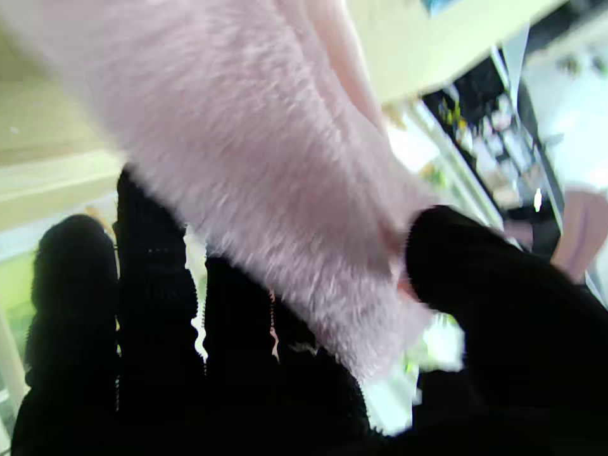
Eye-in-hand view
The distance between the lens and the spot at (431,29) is 555 millimetres.
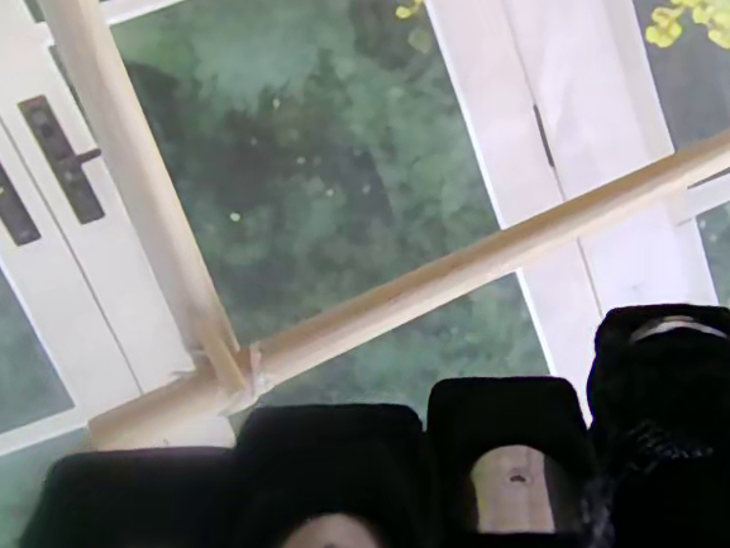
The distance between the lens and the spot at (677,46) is 457 millimetres.
